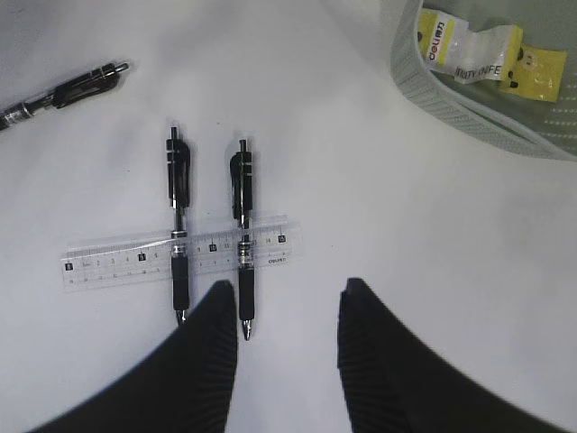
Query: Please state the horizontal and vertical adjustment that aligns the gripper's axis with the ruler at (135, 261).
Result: 10.5 cm to the left; 10.0 cm down
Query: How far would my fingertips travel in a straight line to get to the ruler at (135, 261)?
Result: 22.8 cm
